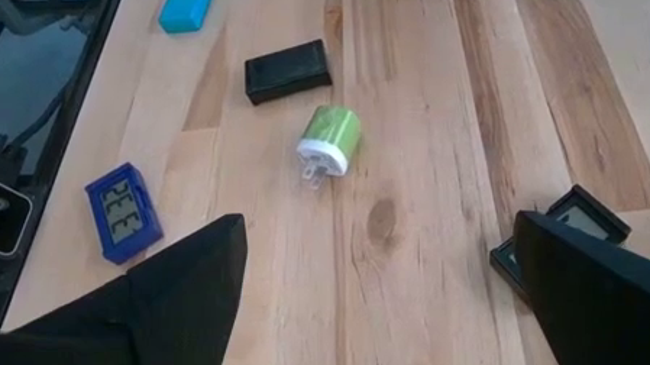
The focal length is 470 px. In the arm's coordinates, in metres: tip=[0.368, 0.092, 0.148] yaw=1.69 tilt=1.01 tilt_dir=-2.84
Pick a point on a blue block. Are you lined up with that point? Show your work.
Blue block: at (186, 6)
Going straight down, the gripper lands at: (450, 363)
Error right in the picture ≈ -0.190 m
Error up in the picture ≈ 0.292 m
Picture right, in the arm's axes = (cos(yaw), sin(yaw)) = (cos(1.69), sin(1.69)) = (-0.119, 0.993)
Picture up, in the arm's axes = (-sin(yaw), cos(yaw)) = (-0.993, -0.119)
Move = error right * picture right + error up * picture up = -0.190 * (-0.119, 0.993) + 0.292 * (-0.993, -0.119) = (-0.267, -0.223) m
Target = tip + move = (0.368, 0.092) + (-0.267, -0.223) = (0.101, -0.131) m
Length of the move = sqrt((-0.267)^2 + (-0.223)^2) = 0.348 m
Lined up (within 0.02 m)? 0.348 >= 0.02, so no
